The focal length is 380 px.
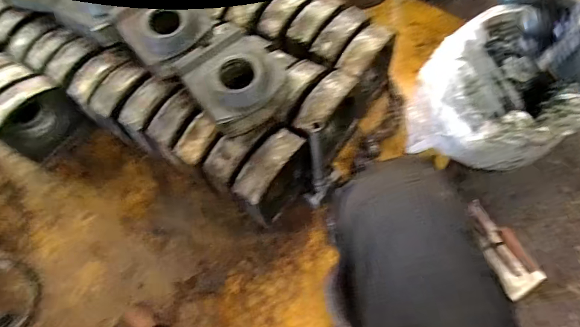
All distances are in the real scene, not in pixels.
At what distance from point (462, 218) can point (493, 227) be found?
0.555 m

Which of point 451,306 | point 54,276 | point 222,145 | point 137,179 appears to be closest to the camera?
point 451,306

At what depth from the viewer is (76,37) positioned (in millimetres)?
912

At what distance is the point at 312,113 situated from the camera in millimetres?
762

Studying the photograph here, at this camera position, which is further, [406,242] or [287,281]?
[287,281]

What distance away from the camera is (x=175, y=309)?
30.57 inches

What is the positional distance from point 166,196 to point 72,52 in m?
0.408

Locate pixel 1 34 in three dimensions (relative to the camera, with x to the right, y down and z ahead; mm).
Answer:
(-700, -312, 923)

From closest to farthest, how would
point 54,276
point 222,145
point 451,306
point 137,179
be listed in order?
point 451,306 < point 222,145 < point 54,276 < point 137,179

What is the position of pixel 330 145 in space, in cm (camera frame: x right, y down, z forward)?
(9.4, -4.3, 87.9)

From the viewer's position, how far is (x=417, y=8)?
1150 millimetres

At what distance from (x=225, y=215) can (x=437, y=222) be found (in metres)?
0.621

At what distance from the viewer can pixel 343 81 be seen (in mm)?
792

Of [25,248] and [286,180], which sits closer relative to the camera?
[286,180]

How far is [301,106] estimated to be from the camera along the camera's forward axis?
0.771 metres

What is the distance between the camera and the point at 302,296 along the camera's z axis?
77.8 cm

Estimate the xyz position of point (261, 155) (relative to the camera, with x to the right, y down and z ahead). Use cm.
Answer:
(-5.3, -1.4, 72.3)

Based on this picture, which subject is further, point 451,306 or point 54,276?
point 54,276

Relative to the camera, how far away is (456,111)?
2.559 feet

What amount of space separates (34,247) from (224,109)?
564mm

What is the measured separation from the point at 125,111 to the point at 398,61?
29.57 inches

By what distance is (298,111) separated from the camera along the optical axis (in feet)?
2.523

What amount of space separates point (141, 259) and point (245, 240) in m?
0.228
